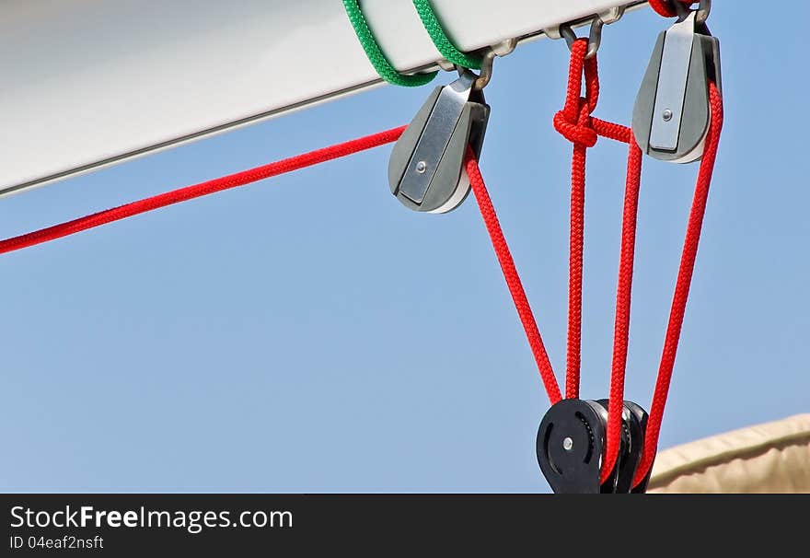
Identify the larger of the knot in red rope and the metal pulley block located at (678, 91).
the metal pulley block
How much distance separates the camera from the metal pulley block located at (678, 91)?
~91.8cm
How far off is the knot in red rope from whoever took this picture?
~97.4cm
